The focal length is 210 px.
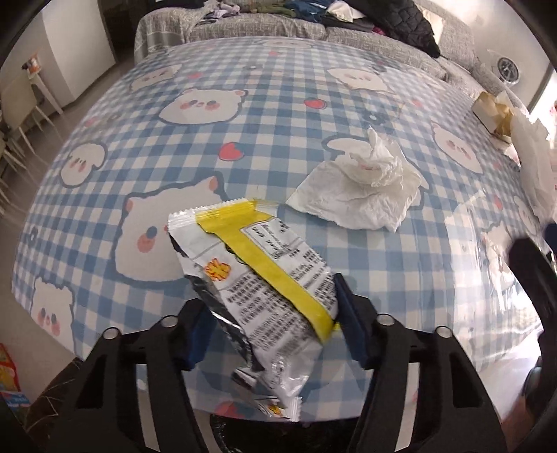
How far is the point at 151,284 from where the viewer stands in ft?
0.404

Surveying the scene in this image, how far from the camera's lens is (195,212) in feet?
0.327

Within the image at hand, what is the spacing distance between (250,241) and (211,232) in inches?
0.72

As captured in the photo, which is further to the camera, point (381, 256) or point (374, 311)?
point (381, 256)

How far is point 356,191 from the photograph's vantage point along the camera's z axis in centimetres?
14.4

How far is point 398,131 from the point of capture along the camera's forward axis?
0.197 meters

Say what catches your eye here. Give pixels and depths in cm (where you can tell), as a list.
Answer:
- black-lined trash bin [223,429]
- checked tablecloth [279,105]: 20.2 cm
- crumpled white tissue [369,188]: 14.2 cm

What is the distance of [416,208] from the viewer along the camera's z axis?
0.506ft

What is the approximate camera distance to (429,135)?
20.3cm

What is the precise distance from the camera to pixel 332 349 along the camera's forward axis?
0.363 feet

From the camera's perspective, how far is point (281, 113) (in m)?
0.196

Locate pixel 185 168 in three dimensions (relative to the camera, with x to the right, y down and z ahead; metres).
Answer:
(-0.076, -0.051, 0.163)

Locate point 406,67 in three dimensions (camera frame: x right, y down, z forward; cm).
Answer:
(30.0, -37.2, 32.0)

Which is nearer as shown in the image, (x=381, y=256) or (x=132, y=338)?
(x=132, y=338)

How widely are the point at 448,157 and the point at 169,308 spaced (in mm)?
321

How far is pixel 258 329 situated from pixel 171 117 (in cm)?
22.8

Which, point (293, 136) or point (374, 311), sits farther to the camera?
point (293, 136)

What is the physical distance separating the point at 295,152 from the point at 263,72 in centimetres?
17.0
